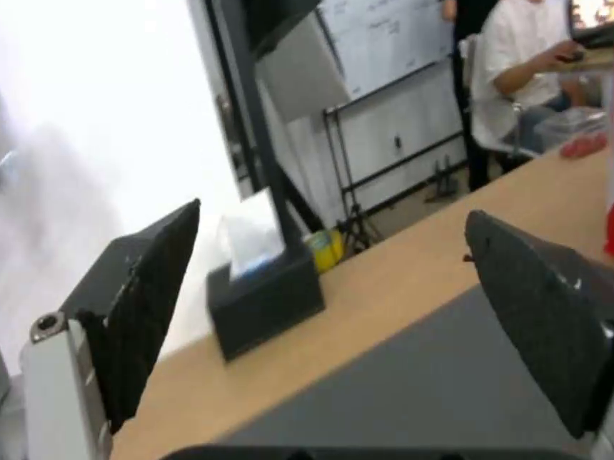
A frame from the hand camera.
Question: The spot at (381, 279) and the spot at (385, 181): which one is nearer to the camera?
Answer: The spot at (381, 279)

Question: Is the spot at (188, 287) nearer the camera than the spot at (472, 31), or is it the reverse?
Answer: The spot at (188, 287)

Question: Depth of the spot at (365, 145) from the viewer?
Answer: ~314.7 centimeters

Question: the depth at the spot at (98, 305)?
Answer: ~8.1 centimeters

